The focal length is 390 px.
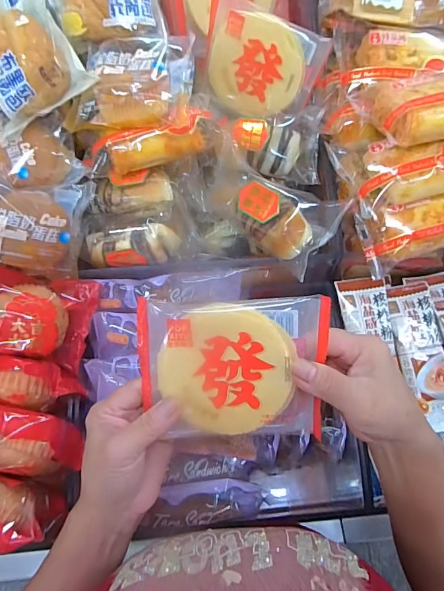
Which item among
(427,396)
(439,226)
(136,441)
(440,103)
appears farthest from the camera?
(427,396)

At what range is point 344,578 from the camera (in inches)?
10.87

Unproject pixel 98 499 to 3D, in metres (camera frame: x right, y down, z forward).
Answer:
(-0.090, 0.149, 0.293)

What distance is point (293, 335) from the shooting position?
30.3cm

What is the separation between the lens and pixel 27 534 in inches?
13.02

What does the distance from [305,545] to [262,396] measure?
115 mm

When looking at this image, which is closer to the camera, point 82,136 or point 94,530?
point 94,530

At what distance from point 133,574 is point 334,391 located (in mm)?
192

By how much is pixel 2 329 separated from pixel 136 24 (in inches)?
13.48

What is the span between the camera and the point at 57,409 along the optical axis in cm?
41.4

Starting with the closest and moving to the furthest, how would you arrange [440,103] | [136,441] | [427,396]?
[136,441] < [440,103] < [427,396]

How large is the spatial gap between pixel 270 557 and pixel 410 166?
0.352 m

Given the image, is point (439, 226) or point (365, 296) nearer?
point (439, 226)

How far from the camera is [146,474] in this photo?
0.319 m

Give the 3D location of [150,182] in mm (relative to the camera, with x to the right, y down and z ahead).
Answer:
(-78, -124, 427)

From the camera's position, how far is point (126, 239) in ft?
1.365

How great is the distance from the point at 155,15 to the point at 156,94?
12.6cm

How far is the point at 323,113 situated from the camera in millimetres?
424

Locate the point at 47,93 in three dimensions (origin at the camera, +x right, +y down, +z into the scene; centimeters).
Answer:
(-16.5, -19.1, 36.8)

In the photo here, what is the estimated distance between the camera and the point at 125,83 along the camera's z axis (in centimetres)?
36.5

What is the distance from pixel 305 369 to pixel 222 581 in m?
0.155

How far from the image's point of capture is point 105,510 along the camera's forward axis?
0.969ft

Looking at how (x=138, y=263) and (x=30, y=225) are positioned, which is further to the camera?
(x=138, y=263)
